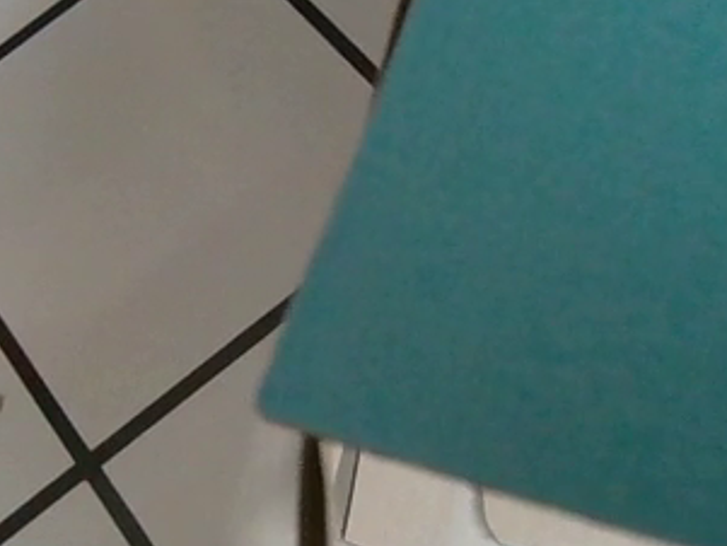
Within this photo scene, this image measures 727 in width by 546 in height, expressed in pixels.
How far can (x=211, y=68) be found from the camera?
0.221 metres

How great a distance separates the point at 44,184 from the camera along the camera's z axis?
0.706 ft

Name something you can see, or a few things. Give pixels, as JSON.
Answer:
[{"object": "turquoise panel", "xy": [716, 146]}]

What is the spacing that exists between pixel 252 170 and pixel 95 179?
37 millimetres

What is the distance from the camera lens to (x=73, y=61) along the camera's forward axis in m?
0.226

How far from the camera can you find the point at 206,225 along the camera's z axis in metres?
0.207

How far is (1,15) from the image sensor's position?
0.768 feet

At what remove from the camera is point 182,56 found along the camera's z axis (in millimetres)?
223

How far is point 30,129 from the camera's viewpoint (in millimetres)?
221

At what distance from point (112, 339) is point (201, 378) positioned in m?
0.022

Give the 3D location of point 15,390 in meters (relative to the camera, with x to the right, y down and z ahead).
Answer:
(-0.074, 0.025, 0.198)

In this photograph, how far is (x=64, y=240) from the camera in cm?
21.0

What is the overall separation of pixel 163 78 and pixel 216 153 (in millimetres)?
25

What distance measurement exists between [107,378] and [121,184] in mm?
45

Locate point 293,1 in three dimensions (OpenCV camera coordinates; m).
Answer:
(-0.017, -0.064, 0.225)
